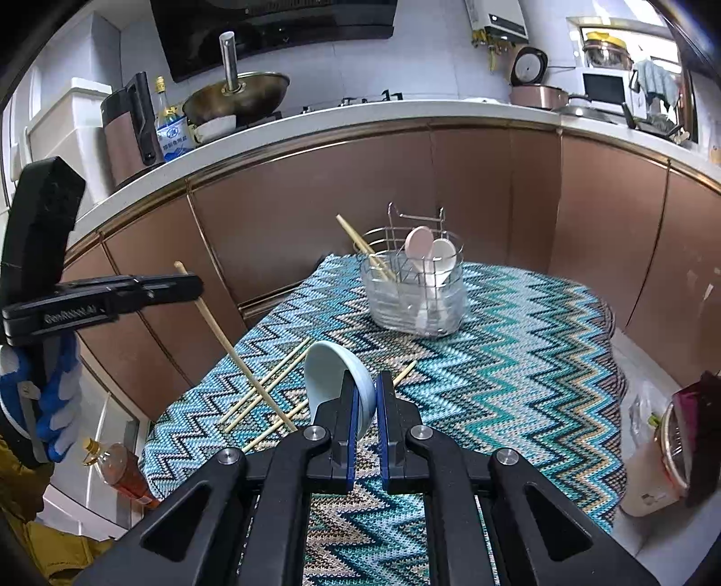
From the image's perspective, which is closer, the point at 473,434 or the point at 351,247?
the point at 473,434

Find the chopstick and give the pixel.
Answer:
(233, 353)

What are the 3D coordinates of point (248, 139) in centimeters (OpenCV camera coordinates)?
(-23.2, -32.8, 43.8)

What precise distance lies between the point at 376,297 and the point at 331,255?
289 millimetres

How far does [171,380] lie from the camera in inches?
25.71

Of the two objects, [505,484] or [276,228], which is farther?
[276,228]

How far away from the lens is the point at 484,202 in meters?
0.728

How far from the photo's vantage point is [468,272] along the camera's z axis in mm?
492

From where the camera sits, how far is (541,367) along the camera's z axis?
304mm

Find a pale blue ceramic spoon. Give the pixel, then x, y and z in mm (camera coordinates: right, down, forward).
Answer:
[334, 374], at (-17, 34, 137)

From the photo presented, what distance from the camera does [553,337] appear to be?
1.098 feet

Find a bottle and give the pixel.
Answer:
(122, 469)

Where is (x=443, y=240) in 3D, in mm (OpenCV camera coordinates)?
(96, -83, 333)

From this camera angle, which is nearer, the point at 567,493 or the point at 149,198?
the point at 567,493

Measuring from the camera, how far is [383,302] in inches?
15.20

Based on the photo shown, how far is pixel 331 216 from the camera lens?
1.972 ft

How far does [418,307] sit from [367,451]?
0.193 m

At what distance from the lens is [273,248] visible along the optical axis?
590 mm

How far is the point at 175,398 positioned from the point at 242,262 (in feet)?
1.678

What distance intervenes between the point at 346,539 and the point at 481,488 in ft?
0.702
